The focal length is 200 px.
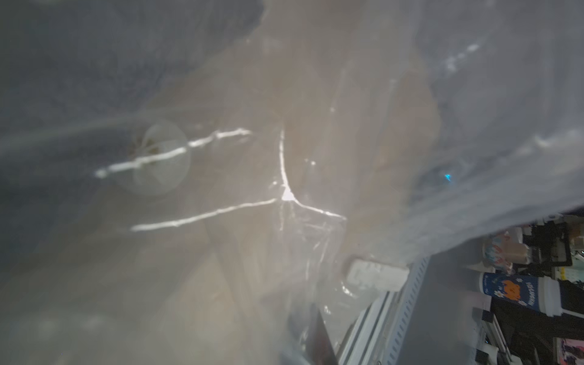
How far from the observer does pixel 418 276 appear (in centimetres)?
38.8

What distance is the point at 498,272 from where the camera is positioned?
0.631 metres

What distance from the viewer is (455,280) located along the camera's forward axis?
0.497 meters

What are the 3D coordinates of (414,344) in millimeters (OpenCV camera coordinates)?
(208, 258, 361)

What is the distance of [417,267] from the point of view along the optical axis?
15.28 inches

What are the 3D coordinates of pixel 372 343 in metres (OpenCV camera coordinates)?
(0.109, 0.209, 0.294)

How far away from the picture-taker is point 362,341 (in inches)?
11.08

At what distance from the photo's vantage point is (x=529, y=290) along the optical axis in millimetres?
508

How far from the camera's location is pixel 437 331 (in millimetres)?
418

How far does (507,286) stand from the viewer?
54.2 centimetres

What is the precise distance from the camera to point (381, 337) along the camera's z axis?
0.307 meters
